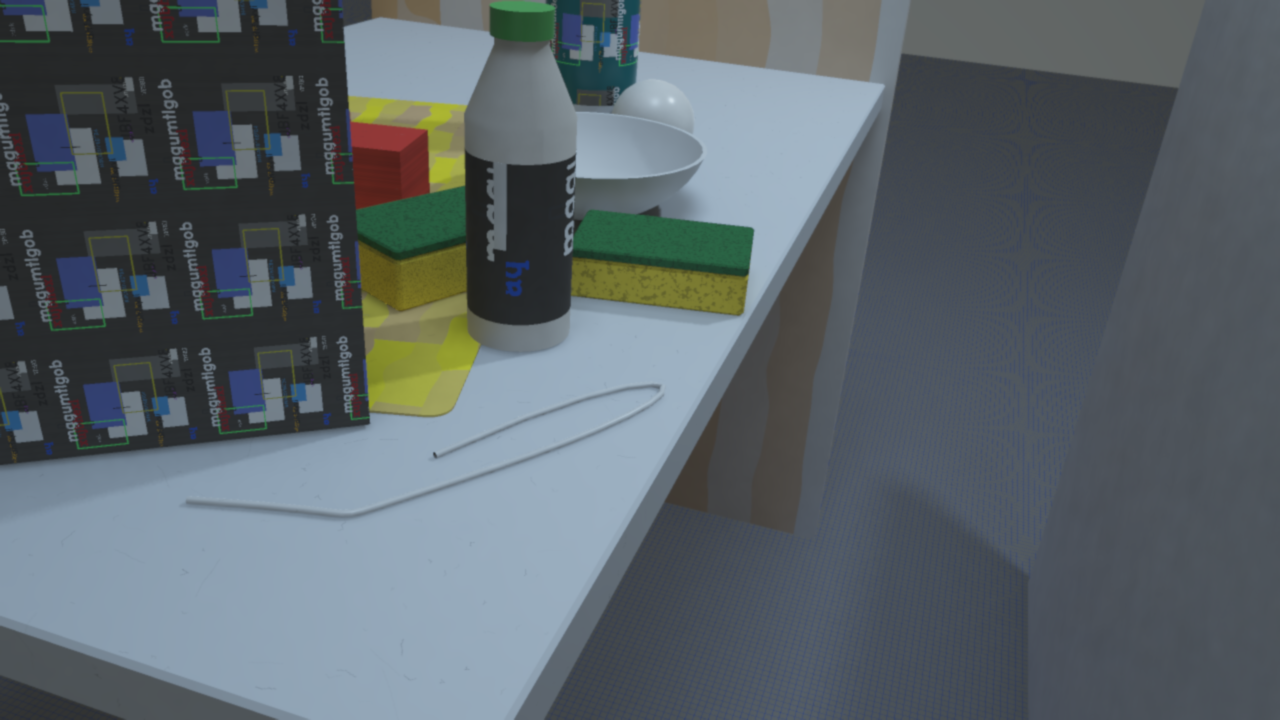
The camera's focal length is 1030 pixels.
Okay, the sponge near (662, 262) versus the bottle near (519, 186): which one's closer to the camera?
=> the bottle
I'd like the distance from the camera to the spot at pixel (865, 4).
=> 113.1 centimeters
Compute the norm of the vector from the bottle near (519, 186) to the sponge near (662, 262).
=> 11.7 centimeters
